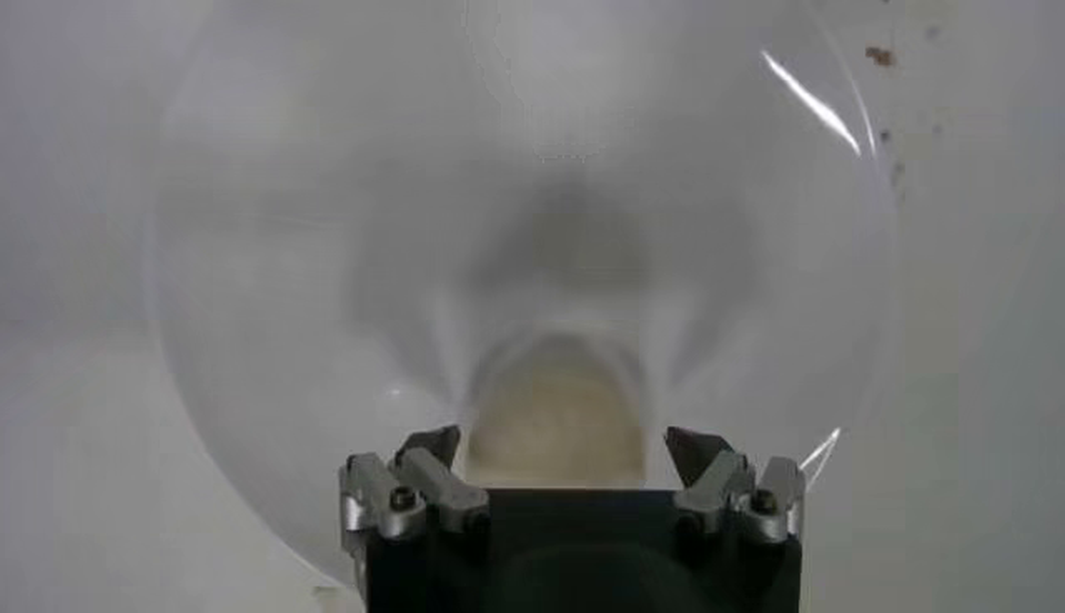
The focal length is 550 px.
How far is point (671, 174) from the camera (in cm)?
25.1
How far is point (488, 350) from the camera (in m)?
0.247
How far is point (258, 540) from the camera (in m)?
0.239
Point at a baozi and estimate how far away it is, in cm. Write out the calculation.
Pixel: (558, 417)
Edge pixels: (476, 413), (638, 413)
Size in the image = 638 − 476 = 162 px
Physical size ≈ 7.5 cm
Distance = focal length × physical size ÷ size in the image = 550 × 7.5 ÷ 162 = 25.5 cm
